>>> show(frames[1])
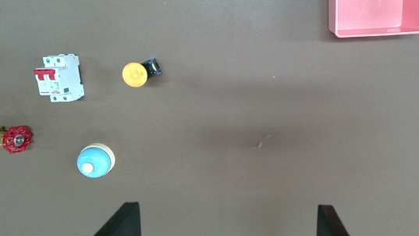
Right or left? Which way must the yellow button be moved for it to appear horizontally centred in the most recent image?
right
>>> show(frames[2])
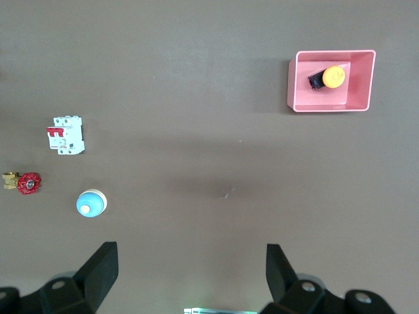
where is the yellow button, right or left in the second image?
right
